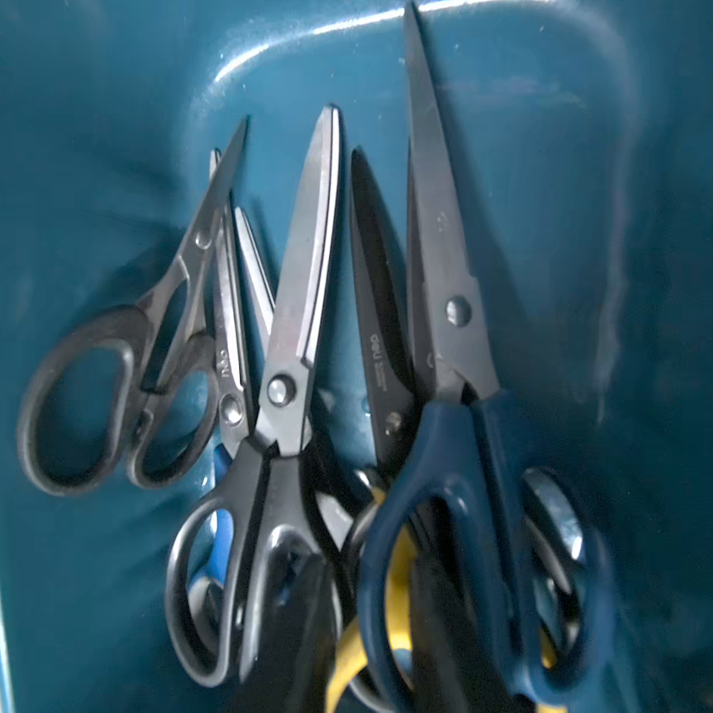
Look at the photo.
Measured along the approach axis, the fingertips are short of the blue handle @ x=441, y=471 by 0.007 metres.
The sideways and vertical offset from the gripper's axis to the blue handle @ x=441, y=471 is 0.019 metres to the right and 0.025 metres up.
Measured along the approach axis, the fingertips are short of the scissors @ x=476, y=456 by 0.009 metres.
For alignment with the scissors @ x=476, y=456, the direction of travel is right.
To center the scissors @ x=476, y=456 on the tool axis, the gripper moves 0.028 metres to the right and 0.026 metres up.
